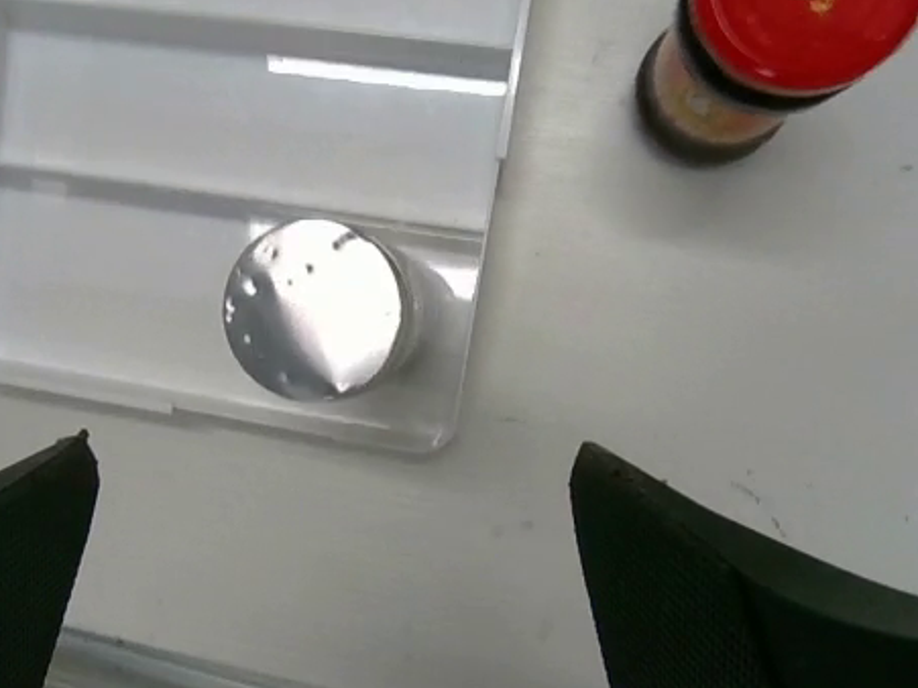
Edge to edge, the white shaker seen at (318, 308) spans 60 mm.
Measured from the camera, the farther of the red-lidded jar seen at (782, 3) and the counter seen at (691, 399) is the counter.
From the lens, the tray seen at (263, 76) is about 395 mm away.
